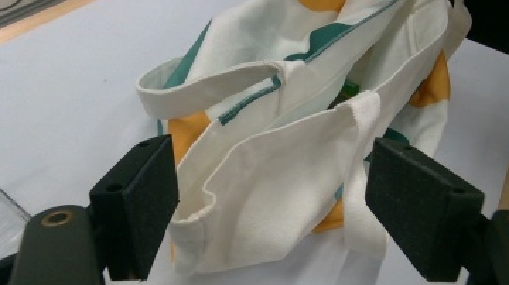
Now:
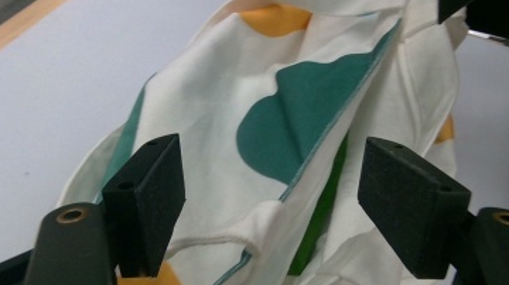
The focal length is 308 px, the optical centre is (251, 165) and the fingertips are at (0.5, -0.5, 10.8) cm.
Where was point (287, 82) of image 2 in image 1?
[319, 40]
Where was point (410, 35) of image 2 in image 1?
[419, 7]
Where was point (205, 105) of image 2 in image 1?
[253, 42]
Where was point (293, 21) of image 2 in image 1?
[330, 2]
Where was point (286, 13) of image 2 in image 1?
out of view
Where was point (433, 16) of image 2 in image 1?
out of view
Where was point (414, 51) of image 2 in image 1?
[421, 16]
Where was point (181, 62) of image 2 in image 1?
[241, 6]
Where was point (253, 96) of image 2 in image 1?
[290, 51]
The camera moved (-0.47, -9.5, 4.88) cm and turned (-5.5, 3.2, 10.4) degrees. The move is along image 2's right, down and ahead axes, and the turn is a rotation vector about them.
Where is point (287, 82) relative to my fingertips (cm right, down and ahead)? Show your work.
In image 1: (319, 40)
Lens distortion: small
Without the rotation = (319, 40) rotated by (5.5, -3.2, -10.4) degrees = (277, -4)
Shift in y = -4 - 82 = -86 px
Pixels from centre = -4 - 165 = -169 px
Depth = (focal length * move down - pixels from centre * move ahead) / shift = (308 * (-9.5) - (-169) * 4.88) / (-86) = (-2926 - (-824.72)) / (-86) = -2101.28 / (-86) = 24.4 cm
Right of the camera = (x - centre x) * depth / focal length = (287 - 251) * 24.4 / 308 = 2.9 cm
Down from the camera = (y - centre y) * depth / focal length = (82 - 165) * 24.4 / 308 = -6.6 cm
From the fingertips = (right, down, depth) - fingertips = (2.9, -6.6, 24.4) - (0.5, -0.5, 10.8) = (2.4, -6.1, 13.6) cm
If I closed now, would that point be between the fingertips? no
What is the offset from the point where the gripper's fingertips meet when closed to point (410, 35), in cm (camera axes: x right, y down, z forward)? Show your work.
In image 1: (419, 7)
Lens distortion: small
Without the rotation = (419, 7) rotated by (5.5, -3.2, -10.4) degrees = (372, -55)
Shift in y = -55 - 35 = -90 px
Pixels from centre = -55 - 165 = -220 px
Depth = (focal length * move down - pixels from centre * move ahead) / shift = (308 * (-9.5) - (-220) * 4.88) / (-90) = (-2926 - (-1073.6)) / (-90) = -1852.4 / (-90) = 20.6 cm
Right of the camera = (x - centre x) * depth / focal length = (410 - 251) * 20.6 / 308 = 10.6 cm
Down from the camera = (y - centre y) * depth / focal length = (35 - 165) * 20.6 / 308 = -8.7 cm
From the fingertips = (right, down, depth) - fingertips = (10.6, -8.7, 20.6) - (0.5, -0.5, 10.8) = (10.1, -8.2, 9.8) cm
If I closed now, would that point be between the fingertips? no
